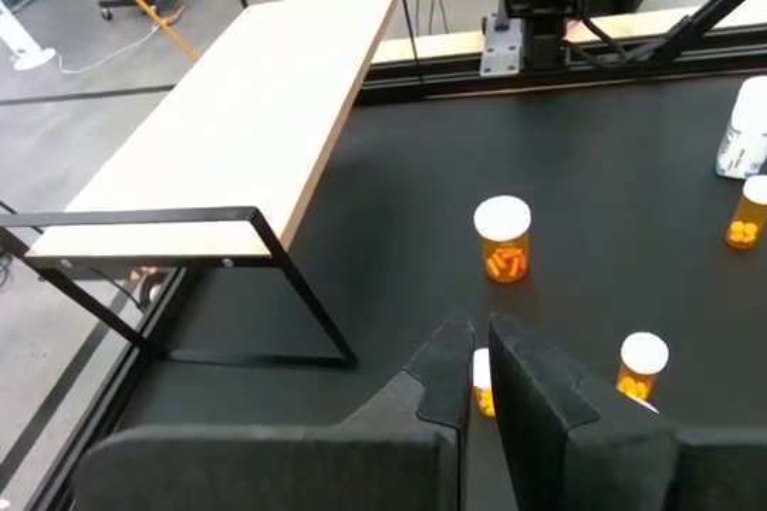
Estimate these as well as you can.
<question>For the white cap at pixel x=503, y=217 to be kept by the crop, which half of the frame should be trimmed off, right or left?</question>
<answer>left</answer>
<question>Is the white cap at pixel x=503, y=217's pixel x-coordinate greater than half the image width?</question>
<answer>yes</answer>
